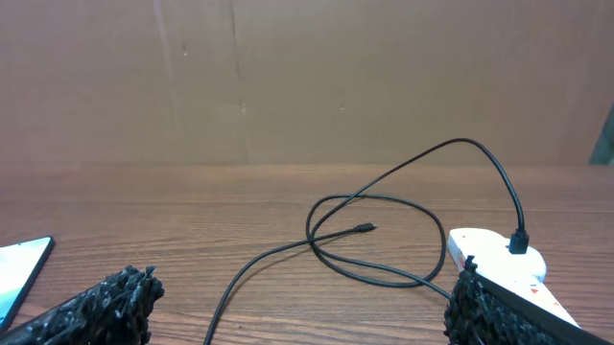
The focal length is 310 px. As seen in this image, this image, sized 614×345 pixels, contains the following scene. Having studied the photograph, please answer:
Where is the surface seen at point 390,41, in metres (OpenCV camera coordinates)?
(0.151, -0.226, 0.541)

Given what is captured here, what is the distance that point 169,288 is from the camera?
0.34m

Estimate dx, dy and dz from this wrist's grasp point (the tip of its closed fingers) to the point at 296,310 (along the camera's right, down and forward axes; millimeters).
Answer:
(-7, 105, 218)

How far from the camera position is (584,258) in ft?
1.19

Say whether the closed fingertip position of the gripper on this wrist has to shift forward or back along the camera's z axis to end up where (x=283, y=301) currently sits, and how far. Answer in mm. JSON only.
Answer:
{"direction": "forward", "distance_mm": 228}

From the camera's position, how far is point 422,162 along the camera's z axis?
24.48 inches

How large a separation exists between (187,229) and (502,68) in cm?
58.6

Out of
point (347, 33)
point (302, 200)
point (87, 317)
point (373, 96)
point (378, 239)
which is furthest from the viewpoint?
point (373, 96)

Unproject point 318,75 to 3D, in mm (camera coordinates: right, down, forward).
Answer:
(28, -177, 574)

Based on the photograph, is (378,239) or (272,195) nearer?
(378,239)

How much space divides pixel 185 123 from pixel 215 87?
0.10m

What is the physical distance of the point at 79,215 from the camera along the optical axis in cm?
49.4

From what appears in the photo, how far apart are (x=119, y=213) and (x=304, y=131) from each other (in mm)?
353

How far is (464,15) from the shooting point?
51.4cm

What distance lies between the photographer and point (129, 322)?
0.08m

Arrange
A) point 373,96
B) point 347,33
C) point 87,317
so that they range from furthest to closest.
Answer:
1. point 373,96
2. point 347,33
3. point 87,317

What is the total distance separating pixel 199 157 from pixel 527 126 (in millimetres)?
650

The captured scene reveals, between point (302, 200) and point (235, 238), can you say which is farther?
point (302, 200)

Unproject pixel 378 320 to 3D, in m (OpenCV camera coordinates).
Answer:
(0.071, 0.144, 0.298)

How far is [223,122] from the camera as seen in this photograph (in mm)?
628

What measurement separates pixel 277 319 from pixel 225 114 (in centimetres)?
43.0

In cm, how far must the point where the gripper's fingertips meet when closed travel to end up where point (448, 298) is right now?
28.4

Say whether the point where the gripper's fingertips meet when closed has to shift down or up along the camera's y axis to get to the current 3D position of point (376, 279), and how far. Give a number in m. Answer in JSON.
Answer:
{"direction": "down", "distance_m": 0.086}

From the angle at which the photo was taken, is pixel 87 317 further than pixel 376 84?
No

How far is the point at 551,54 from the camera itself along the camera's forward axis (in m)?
0.52

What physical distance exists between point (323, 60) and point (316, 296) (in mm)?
408

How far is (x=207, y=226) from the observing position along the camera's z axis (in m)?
0.45
